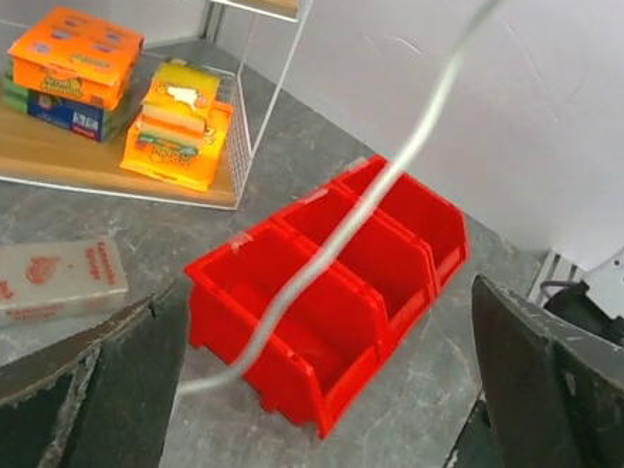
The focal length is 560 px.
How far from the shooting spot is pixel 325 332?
1.860 ft

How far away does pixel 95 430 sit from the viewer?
0.092 meters

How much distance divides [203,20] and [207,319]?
0.718m

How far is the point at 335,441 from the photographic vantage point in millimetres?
495

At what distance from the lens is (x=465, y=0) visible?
0.788m

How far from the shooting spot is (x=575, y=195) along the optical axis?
0.817 m

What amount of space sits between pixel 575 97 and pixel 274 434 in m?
0.613

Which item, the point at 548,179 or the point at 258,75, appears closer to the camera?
the point at 548,179

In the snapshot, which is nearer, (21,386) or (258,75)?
(21,386)

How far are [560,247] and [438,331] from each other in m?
0.340

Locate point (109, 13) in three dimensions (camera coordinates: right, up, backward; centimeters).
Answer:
(-30.8, 33.7, -84.9)

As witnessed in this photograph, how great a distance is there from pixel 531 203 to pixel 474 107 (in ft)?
0.576

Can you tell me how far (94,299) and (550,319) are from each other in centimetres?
45.4

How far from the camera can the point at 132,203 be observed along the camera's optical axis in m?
0.627

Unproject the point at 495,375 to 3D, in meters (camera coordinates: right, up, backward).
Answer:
(0.041, -0.032, -0.124)

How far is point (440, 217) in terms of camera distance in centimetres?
71.7

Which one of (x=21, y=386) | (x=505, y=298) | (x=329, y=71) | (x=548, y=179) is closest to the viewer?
(x=21, y=386)

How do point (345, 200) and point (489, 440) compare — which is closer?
point (489, 440)

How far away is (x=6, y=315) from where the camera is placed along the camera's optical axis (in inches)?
18.07

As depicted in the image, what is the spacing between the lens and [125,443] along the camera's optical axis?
10.4 centimetres

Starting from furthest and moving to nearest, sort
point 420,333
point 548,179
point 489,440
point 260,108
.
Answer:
point 260,108 > point 548,179 > point 420,333 > point 489,440

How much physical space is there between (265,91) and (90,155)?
373mm

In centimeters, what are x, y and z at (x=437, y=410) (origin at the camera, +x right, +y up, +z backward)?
(12.7, -17.8, -56.0)
